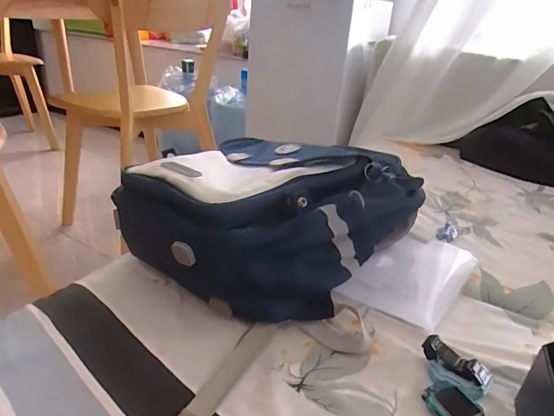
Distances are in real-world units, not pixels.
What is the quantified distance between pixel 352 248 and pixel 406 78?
0.991m

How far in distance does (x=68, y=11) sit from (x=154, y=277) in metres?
1.013

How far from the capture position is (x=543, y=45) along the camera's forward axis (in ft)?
3.932

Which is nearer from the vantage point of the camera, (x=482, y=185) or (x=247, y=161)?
(x=247, y=161)

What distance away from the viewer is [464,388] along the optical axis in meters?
0.417

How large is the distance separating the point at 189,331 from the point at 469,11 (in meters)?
1.138

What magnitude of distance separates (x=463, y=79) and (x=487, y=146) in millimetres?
248

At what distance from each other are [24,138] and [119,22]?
124.7 centimetres

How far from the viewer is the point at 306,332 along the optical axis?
47.8 cm

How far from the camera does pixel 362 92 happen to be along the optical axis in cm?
140.8

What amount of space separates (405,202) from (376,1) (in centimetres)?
105.0

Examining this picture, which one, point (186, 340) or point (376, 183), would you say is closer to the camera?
point (186, 340)

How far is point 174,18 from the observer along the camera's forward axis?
110.9 centimetres

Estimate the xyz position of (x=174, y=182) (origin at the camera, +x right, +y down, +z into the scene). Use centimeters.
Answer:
(-11.5, -2.8, 47.4)

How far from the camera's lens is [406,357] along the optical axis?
18.12 inches

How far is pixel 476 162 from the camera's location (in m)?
1.110

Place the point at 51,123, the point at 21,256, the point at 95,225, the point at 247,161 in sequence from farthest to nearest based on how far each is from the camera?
the point at 51,123
the point at 95,225
the point at 21,256
the point at 247,161

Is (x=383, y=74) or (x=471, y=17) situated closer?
(x=471, y=17)

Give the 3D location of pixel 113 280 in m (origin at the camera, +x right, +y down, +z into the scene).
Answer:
(-0.213, 0.094, 0.548)

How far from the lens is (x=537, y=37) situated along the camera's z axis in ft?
3.910

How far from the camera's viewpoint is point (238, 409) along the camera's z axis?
15.13 inches

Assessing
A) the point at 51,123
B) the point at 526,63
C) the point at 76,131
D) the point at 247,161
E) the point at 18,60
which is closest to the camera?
the point at 247,161

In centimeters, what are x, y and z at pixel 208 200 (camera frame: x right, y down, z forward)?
(-7.0, -0.7, 43.7)
